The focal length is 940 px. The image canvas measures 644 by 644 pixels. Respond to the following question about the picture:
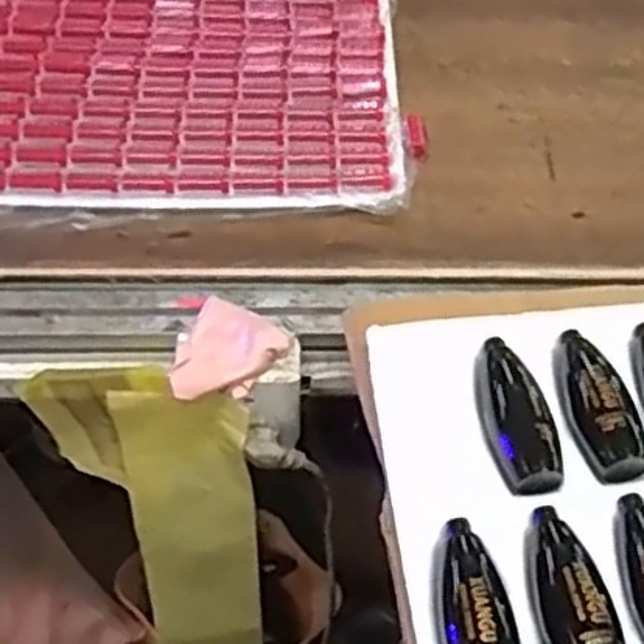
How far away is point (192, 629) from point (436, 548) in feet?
1.53

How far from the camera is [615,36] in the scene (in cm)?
93.8

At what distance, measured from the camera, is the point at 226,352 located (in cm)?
64.7

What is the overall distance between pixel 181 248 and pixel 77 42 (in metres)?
0.27

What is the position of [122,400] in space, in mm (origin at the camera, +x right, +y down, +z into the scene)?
(-136, 53, 664)

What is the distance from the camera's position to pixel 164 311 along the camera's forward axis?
2.271 feet

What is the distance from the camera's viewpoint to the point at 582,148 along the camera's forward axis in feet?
2.72

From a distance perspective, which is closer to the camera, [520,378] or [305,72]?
[520,378]

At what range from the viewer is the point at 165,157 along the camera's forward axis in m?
0.77

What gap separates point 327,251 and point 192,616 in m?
0.38

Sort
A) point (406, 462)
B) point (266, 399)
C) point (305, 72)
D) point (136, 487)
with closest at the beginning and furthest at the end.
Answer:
point (406, 462) → point (266, 399) → point (136, 487) → point (305, 72)

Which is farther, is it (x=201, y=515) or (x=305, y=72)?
(x=305, y=72)

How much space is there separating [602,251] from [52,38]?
53.2cm

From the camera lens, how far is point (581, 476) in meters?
0.53

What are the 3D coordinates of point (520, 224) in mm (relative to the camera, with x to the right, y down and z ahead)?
(163, -80, 763)

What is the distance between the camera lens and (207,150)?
0.78m

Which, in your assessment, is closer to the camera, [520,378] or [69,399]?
[520,378]

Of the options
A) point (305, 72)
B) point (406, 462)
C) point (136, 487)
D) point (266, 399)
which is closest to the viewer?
point (406, 462)

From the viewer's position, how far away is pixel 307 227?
742 mm

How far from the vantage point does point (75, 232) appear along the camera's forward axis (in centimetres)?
73.5

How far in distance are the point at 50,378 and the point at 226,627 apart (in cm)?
33.5

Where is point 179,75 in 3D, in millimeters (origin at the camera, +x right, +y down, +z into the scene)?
(-126, -220, 847)

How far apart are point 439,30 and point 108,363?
18.73 inches
